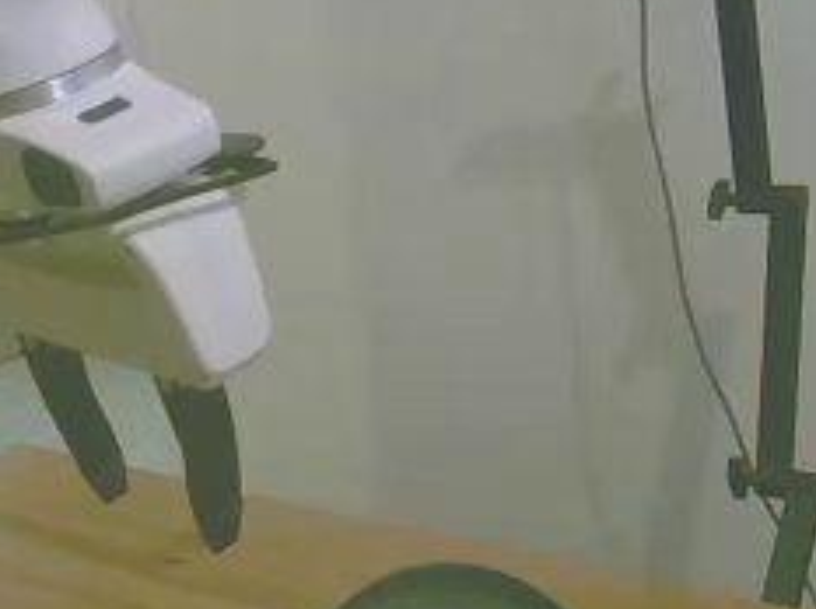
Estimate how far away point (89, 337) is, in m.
0.588
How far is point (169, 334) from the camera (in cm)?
53.5
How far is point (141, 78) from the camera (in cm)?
55.2
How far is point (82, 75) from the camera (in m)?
0.536
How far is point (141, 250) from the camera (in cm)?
51.0
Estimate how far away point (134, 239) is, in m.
0.509
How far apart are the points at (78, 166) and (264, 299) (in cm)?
9.0
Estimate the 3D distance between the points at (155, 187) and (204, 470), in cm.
13.9
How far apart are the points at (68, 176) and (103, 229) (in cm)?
2.5
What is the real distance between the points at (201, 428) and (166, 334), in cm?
6.0
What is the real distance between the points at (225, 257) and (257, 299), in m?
0.023
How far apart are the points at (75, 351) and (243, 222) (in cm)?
15.5
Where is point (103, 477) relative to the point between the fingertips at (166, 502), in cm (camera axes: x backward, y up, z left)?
-2.5, 0.8, 3.2
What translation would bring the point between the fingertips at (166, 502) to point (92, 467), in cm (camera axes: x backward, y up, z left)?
-2.0, 1.4, 3.6
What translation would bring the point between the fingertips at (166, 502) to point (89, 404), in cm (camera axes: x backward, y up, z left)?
-1.4, 4.5, 3.7
